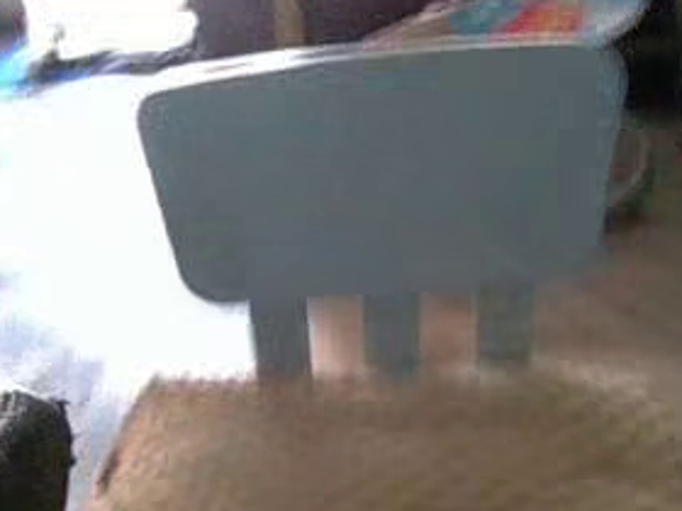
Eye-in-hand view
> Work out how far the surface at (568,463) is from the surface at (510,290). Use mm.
169
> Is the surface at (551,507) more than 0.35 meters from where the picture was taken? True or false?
true
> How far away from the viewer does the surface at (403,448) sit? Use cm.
70.1
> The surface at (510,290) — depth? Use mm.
804
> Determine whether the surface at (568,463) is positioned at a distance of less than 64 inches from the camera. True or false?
true
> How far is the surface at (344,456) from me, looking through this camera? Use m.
0.700
